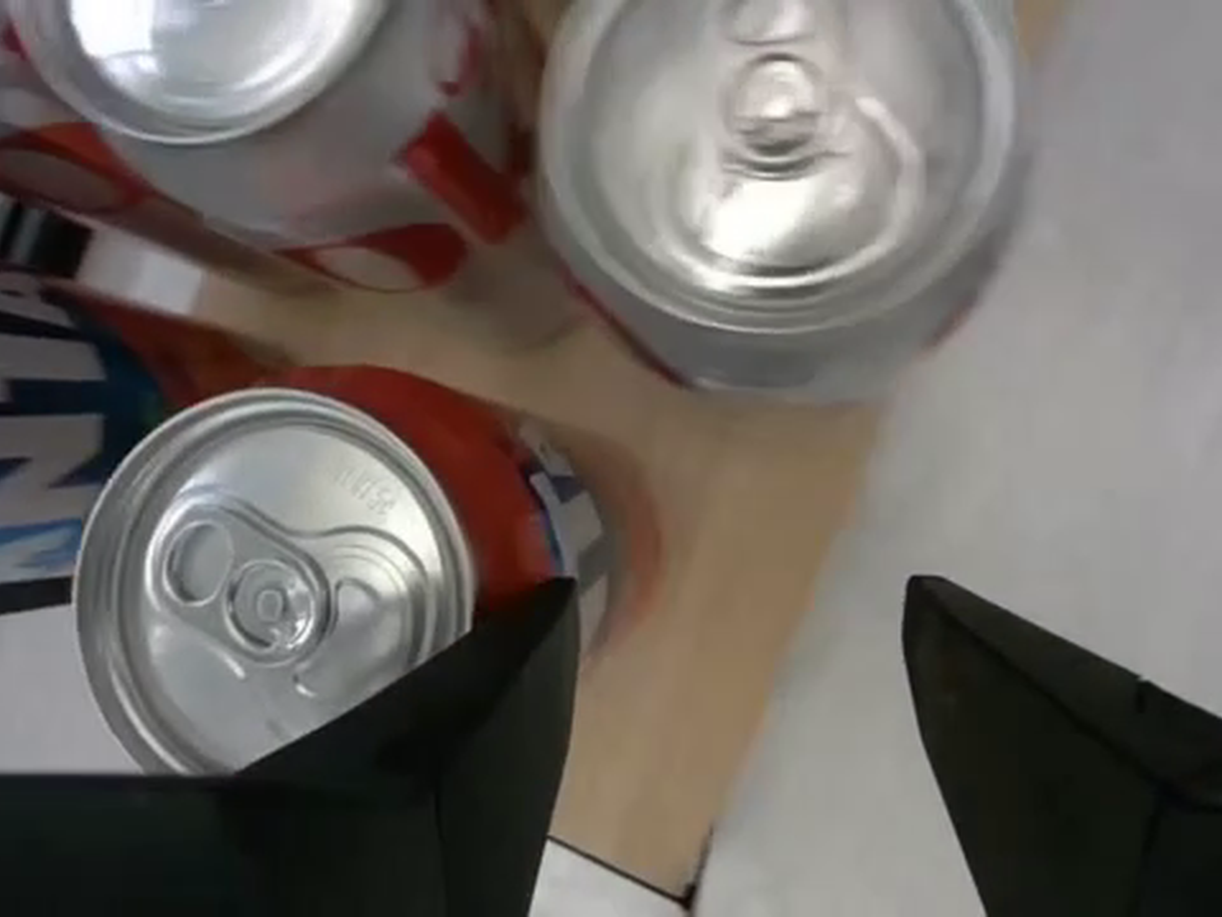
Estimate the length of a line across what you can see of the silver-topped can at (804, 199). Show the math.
Actual size ≈ 5.6 cm
Edges: (540, 199), (1017, 199)
Size in the image = 1017 − 540 = 477 px
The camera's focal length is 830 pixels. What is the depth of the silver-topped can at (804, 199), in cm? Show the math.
Depth = focal length × actual size / size in the image = 830 × 5.6 / 477 = 9.7 cm
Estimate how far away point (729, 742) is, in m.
0.21
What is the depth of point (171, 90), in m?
0.11
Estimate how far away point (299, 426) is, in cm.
10.4
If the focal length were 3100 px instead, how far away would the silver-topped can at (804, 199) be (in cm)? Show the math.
Depth = focal length × actual size / size in the image = 3100 × 5.6 / 477 = 36.4 cm
